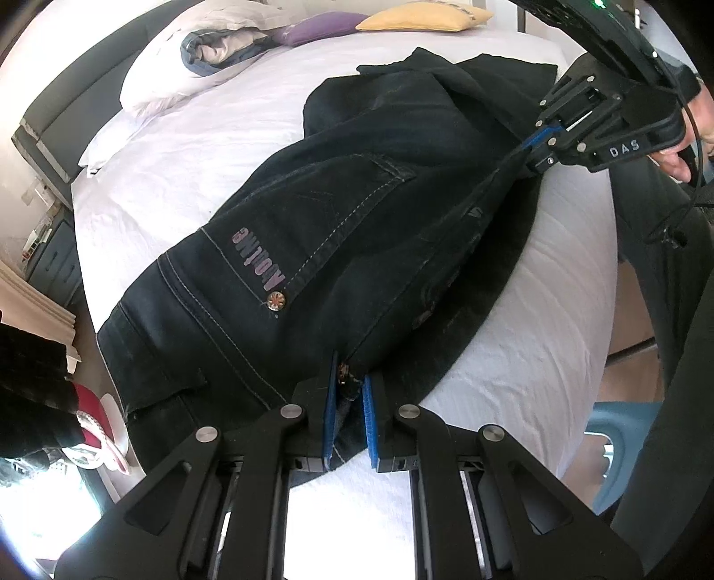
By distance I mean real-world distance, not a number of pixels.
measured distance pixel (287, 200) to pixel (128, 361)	163 mm
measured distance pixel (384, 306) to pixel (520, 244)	111 mm
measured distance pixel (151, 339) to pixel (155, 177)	368 mm
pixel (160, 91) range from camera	586 mm
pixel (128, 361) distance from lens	141 mm
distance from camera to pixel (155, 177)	358 mm
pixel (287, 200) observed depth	179 mm
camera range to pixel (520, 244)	162 mm
